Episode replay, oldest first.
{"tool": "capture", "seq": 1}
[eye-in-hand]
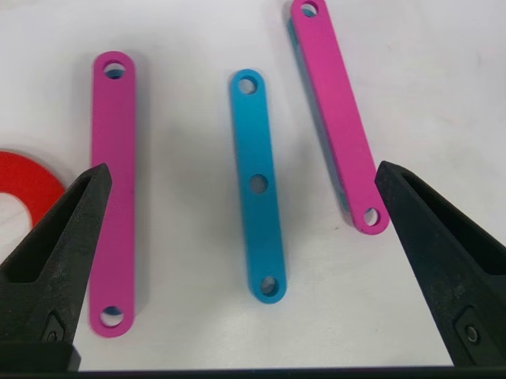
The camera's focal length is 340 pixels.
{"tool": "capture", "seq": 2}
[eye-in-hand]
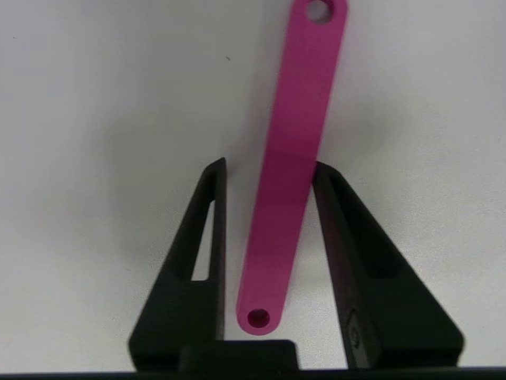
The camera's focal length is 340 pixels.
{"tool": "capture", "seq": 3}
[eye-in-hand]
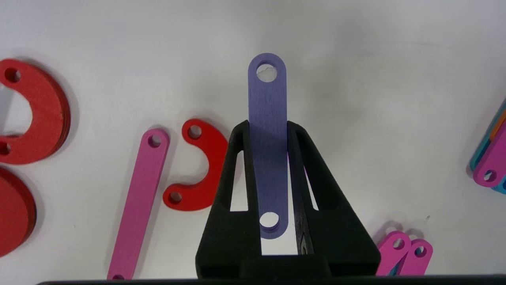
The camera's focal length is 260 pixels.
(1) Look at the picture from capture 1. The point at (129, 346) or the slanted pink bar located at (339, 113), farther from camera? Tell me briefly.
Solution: The slanted pink bar located at (339, 113) lies farther out.
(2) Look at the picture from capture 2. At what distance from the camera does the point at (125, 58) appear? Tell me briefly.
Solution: Close to 11.5 centimetres.
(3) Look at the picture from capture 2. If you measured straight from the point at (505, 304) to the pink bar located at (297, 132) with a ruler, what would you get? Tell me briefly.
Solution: About 11.7 centimetres apart.
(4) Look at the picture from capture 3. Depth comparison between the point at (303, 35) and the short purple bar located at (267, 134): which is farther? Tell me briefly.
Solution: The point at (303, 35), I'd say.
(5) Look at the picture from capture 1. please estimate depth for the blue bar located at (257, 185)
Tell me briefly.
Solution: 17.4 centimetres or so.
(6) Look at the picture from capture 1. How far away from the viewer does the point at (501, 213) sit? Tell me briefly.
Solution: 21.4 centimetres.
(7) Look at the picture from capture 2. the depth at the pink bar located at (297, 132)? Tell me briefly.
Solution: It's roughly 11.2 centimetres from the lens.
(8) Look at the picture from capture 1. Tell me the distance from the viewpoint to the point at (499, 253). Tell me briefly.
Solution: About 8.5 centimetres from the camera.
